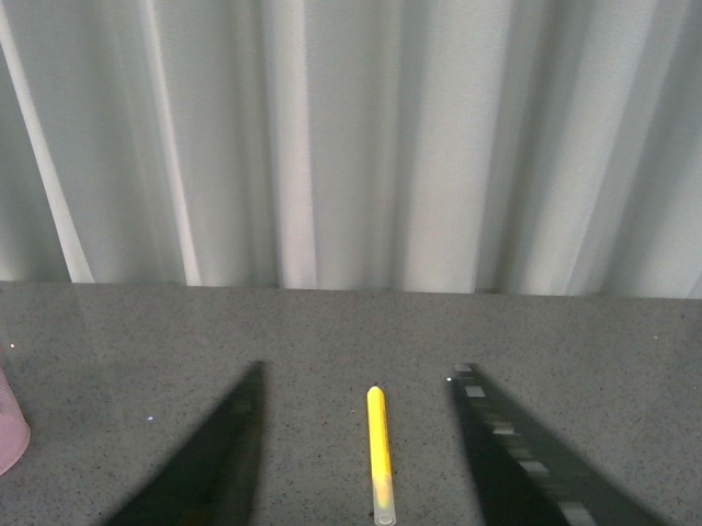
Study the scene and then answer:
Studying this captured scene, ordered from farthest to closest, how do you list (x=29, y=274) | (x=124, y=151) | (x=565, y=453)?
(x=29, y=274) → (x=124, y=151) → (x=565, y=453)

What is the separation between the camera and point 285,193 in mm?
585

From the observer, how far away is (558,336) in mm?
564

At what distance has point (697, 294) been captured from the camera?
25.33 inches

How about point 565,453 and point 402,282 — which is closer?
point 565,453

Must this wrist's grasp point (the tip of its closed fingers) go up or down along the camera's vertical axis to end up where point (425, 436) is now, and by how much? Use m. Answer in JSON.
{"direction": "down", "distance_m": 0.130}

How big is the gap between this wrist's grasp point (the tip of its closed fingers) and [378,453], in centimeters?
32.6

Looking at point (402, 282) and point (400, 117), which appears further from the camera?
point (402, 282)

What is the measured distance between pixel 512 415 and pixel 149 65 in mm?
545

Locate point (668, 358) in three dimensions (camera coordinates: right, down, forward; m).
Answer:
(0.340, 0.104, 0.533)

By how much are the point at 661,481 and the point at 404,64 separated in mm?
466

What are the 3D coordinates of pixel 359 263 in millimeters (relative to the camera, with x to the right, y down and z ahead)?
(10, 1, 658)

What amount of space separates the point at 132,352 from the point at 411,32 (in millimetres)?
468

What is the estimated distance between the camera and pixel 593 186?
0.563 m

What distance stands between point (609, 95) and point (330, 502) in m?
0.480

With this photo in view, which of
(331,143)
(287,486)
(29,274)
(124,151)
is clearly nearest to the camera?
(287,486)

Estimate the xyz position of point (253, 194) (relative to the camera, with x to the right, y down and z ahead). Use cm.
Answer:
(-12.9, -9.0, 62.5)

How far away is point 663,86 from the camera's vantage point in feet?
1.821

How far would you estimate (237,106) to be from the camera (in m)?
0.562

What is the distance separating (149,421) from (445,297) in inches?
15.32

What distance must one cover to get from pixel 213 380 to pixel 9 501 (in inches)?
7.68

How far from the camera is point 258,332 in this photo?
0.560m

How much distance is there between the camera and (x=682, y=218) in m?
0.606

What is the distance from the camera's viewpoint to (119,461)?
39.0cm

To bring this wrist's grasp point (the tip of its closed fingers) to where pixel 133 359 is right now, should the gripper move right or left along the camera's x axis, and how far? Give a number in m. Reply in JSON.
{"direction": "left", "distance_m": 0.243}

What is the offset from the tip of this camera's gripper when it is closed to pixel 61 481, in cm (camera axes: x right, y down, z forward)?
(-23.9, 15.6, 27.0)

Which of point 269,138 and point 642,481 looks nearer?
point 642,481
